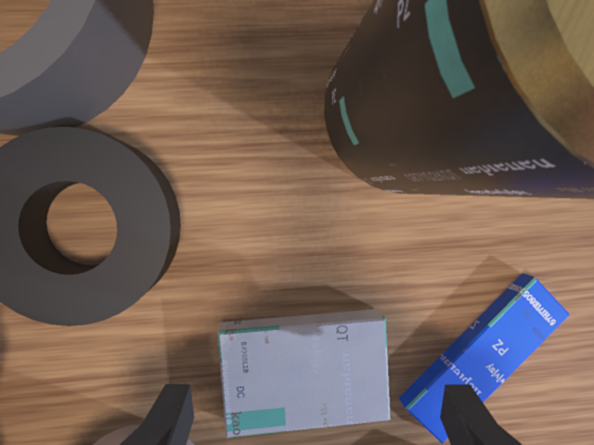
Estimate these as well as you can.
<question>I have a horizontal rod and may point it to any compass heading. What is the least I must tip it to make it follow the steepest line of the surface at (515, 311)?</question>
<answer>0 deg</answer>
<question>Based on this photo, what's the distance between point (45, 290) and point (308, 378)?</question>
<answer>0.098 m</answer>
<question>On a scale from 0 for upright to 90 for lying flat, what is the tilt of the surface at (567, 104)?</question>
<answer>45 deg</answer>
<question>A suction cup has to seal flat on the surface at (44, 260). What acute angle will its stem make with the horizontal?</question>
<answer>0 deg</answer>
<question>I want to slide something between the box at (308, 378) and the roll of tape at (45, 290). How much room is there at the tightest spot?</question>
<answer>0.029 m</answer>
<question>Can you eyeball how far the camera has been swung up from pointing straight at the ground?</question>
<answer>7 deg</answer>
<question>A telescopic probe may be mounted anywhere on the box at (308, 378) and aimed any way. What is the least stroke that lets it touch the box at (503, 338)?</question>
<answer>0.007 m</answer>
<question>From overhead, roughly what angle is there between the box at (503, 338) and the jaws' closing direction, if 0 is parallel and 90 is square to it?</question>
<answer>45 deg</answer>
